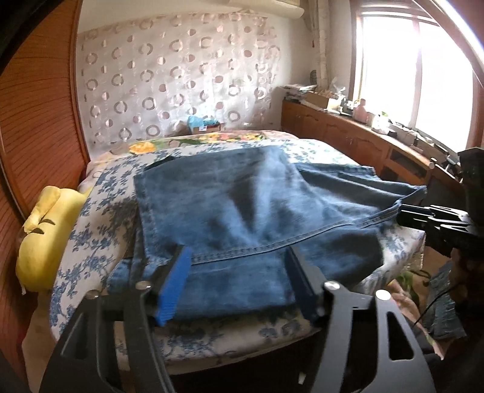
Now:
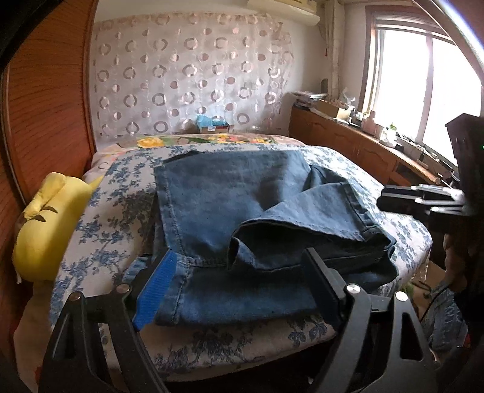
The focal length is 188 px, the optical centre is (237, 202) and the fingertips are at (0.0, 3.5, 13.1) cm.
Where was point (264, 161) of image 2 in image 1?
[240, 159]
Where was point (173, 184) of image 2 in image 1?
[152, 190]
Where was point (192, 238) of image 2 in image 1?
[167, 240]
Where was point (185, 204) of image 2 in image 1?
[163, 209]
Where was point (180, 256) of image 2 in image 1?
[153, 258]
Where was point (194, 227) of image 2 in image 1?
[171, 229]
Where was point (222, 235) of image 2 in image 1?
[196, 235]
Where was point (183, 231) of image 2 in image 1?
[160, 234]
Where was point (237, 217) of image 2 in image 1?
[211, 217]
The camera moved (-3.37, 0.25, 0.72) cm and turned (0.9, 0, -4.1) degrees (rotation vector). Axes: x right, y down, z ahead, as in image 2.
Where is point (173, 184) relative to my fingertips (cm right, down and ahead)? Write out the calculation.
Same point in image 1: (152, 190)
Lens distortion: too large to triangulate
Depth ≈ 23.5 cm
Right of the camera ≈ -8.3 cm
Down from the camera ≈ -2.3 cm
From the fingertips = (right, down, depth) - fingertips = (-8.3, -2.3, 23.5) - (0.0, 3.5, 13.1) = (-8.3, -5.8, 10.4) cm
Would closing now pinch that exact spot? no
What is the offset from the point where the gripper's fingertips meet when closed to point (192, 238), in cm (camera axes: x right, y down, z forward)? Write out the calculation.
Same point in image 1: (167, 240)
Lens distortion: too large to triangulate
Depth ≈ 18.7 cm
Right of the camera ≈ -4.6 cm
Down from the camera ≈ 3.7 cm
From the fingertips = (right, down, depth) - fingertips = (-4.6, 3.7, 18.7) - (0.0, 3.5, 13.1) = (-4.6, 0.2, 5.6) cm
Would closing now pinch that exact spot? no
